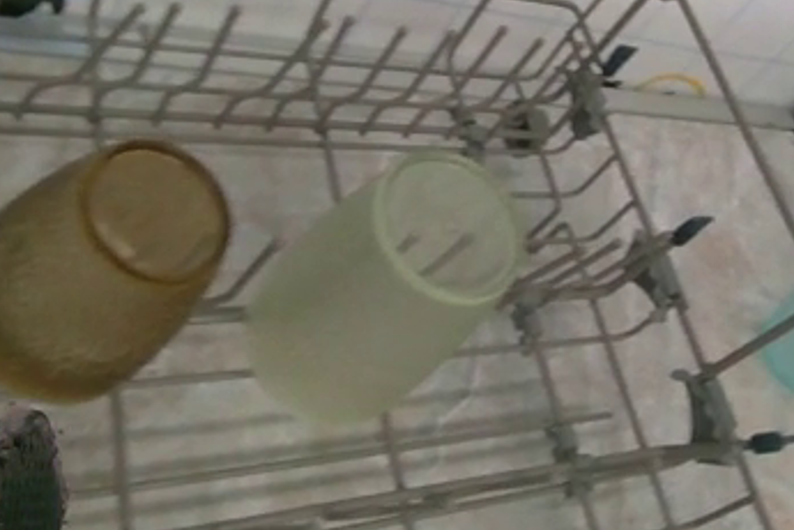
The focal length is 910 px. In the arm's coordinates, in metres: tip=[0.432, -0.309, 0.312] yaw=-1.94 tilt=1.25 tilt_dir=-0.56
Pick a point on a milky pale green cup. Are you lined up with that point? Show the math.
Milky pale green cup: at (383, 286)
Going straight down, the gripper lands: below the image
Error right in the image ≈ 0.047 m
Error up in the image ≈ 0.123 m
Image right, in the arm's axes = (cos(yaw), sin(yaw)) = (cos(-1.94), sin(-1.94)) = (-0.361, -0.933)
Image up, in the arm's axes = (-sin(yaw), cos(yaw)) = (0.933, -0.361)
Move = error right × image right + error up × image up = 0.047 × (-0.361, -0.933) + 0.123 × (0.933, -0.361) = (0.098, -0.088) m
Goal = tip + move = (0.432, -0.309) + (0.098, -0.088) = (0.530, -0.397) m
Length of the move = √(0.098² + (-0.088)²) = 0.132 m
Lined up (within 0.02 m)? 0.132 ≥ 0.02, so no
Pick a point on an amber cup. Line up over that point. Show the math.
Amber cup: at (90, 266)
Going straight down, the gripper lands: below the image
Error right in the image ≈ -0.041 m
Error up in the image ≈ 0.106 m
Image right, in the arm's axes = (cos(yaw), sin(yaw)) = (cos(-1.94), sin(-1.94)) = (-0.361, -0.933)
Image up, in the arm's axes = (-sin(yaw), cos(yaw)) = (0.933, -0.361)
Move = error right × image right + error up × image up = -0.041 × (-0.361, -0.933) + 0.106 × (0.933, -0.361) = (0.114, 0.000) m
Goal = tip + move = (0.432, -0.309) + (0.114, 0.000) = (0.546, -0.309) m
Length of the move = √(0.114² + 0.000²) = 0.114 m
Lined up before moving (within 0.02 m)? 0.114 ≥ 0.02, so no
